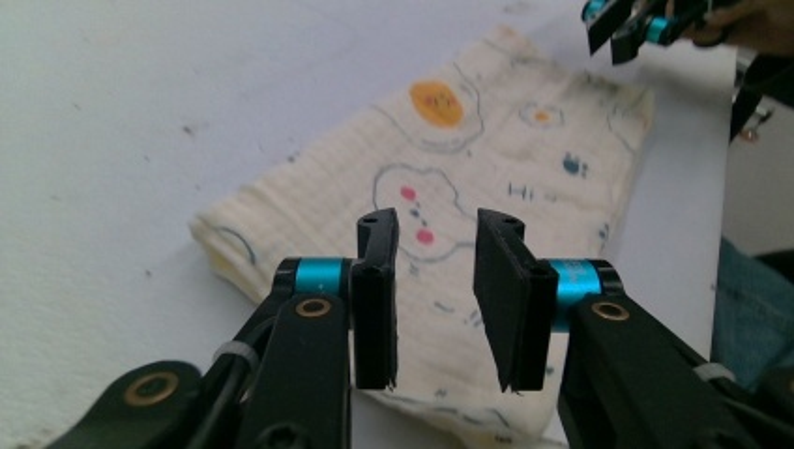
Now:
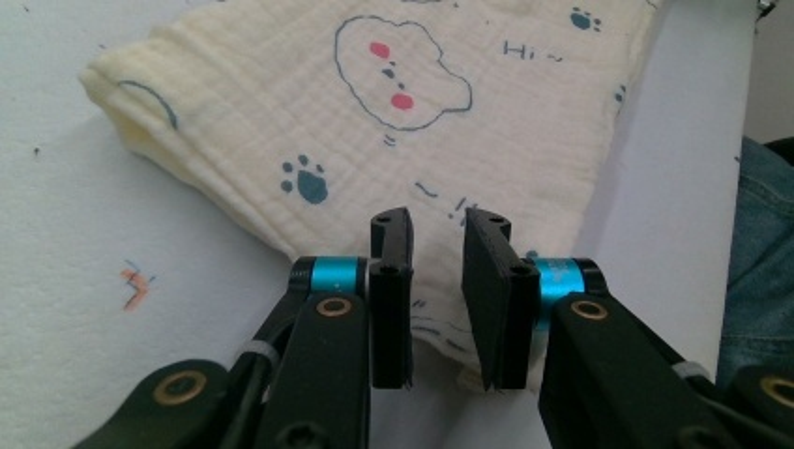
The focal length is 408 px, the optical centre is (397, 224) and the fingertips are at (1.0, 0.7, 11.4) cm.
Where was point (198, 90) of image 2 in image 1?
[270, 234]
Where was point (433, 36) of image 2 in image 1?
[451, 181]
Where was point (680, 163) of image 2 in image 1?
[661, 292]
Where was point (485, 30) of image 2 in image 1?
[493, 175]
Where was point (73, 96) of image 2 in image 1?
[177, 229]
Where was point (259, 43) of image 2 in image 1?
[316, 195]
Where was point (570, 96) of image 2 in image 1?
[562, 232]
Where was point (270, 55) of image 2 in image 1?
[324, 203]
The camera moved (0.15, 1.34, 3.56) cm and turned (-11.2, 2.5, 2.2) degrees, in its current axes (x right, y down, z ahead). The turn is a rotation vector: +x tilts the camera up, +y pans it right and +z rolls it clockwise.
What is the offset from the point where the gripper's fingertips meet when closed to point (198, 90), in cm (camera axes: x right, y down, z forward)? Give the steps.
Same point in image 1: (270, 234)
Lens distortion: small
Without the rotation = (270, 234) rotated by (11.2, -2.5, -2.2) degrees = (247, 159)
Disparity in y = 159 - 90 = 69 px
Pixels from centre = 159 - 224 = -65 px
Depth = (focal length × move down - pixels from centre × move ahead) / disparity = (408 × 1.34 - (-65) × 3.56) / 69 = (546.72 - (-231.4)) / 69 = 778.12 / 69 = 11.3 cm
Right of the camera = (x - centre x) × depth / focal length = (198 - 397) × 11.3 / 408 = -5.5 cm
Down from the camera = (y - centre y) × depth / focal length = (90 - 224) × 11.3 / 408 = -3.7 cm
Offset = (right, down, depth) - fingertips = (-5.5, -3.7, 11.3) - (1.0, 0.7, 11.4) = (-6.5, -4.4, -0.1) cm
Would closing now pinch that exact spot? no
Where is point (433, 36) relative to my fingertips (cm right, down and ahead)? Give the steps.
Same point in image 1: (451, 181)
Lens distortion: small
Without the rotation = (451, 181) rotated by (11.2, -2.5, -2.2) degrees = (431, 96)
Disparity in y = 96 - 36 = 60 px
Pixels from centre = 96 - 224 = -128 px
Depth = (focal length × move down - pixels from centre × move ahead) / disparity = (408 × 1.34 - (-128) × 3.56) / 60 = (546.72 - (-455.68)) / 60 = 1002.4 / 60 = 16.7 cm
Right of the camera = (x - centre x) × depth / focal length = (433 - 397) × 16.7 / 408 = 1.5 cm
Down from the camera = (y - centre y) × depth / focal length = (36 - 224) × 16.7 / 408 = -7.7 cm
Offset = (right, down, depth) - fingertips = (1.5, -7.7, 16.7) - (1.0, 0.7, 11.4) = (0.5, -8.4, 5.3) cm
Would closing now pinch that exact spot? no
